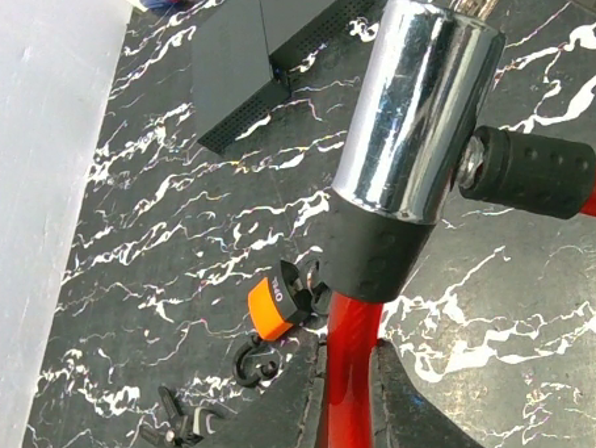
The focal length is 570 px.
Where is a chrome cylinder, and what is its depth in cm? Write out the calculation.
Location: (436, 49)
Endpoints: (379, 213), (449, 11)
Apparent size = sqrt((449 - 379)^2 + (213 - 11)^2) = 214 px
Real size: about 3.8 cm
Depth = focal length * real size / apparent size = 570 * 3.8 / 214 = 10.1 cm
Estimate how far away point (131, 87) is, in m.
0.722
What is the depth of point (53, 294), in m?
0.661
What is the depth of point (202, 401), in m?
0.449
